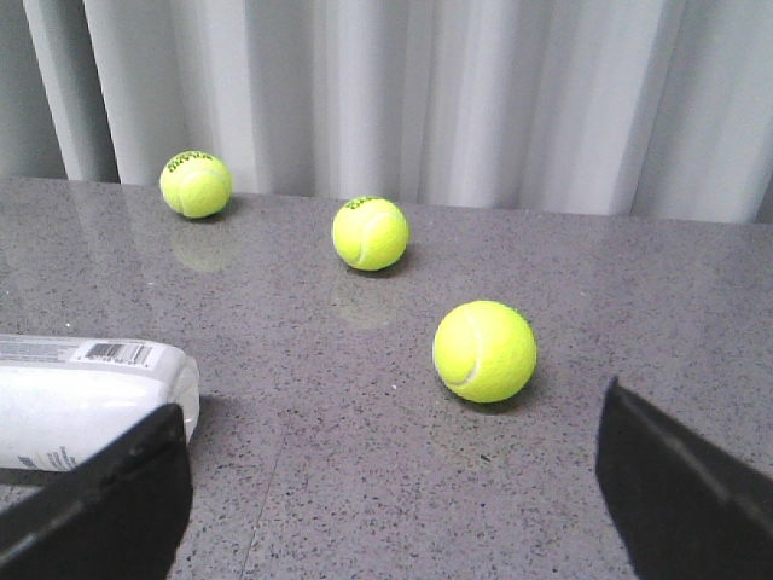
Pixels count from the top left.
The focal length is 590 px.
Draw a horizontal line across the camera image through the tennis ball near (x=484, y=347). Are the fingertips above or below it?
below
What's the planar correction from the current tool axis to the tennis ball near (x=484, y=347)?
right 5.9 centimetres, then down 10.0 centimetres
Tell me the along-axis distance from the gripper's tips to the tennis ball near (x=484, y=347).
23.3 centimetres
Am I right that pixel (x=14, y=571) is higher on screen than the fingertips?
no
